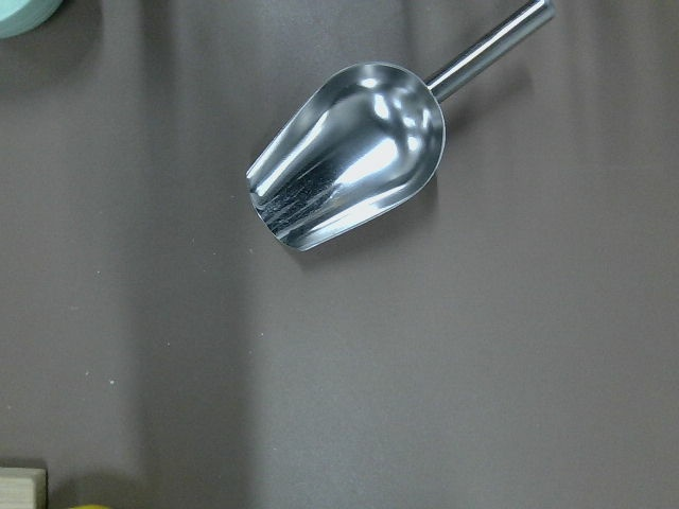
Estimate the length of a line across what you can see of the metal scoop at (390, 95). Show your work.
Real span ≈ 8.0 cm
Edges: (360, 63), (443, 150)
Span in pixels = sqrt((443 - 360)^2 + (150 - 63)^2) = 120 px
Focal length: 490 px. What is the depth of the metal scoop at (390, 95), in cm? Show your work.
Depth = focal length * real span / span in pixels = 490 * 8.0 / 120 = 32.7 cm
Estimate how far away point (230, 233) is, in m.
0.368
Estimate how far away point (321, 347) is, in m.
0.370
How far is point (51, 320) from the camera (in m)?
0.368
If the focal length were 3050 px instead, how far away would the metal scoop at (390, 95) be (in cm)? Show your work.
Depth = focal length * real span / span in pixels = 3050 * 8.0 / 120 = 203.3 cm
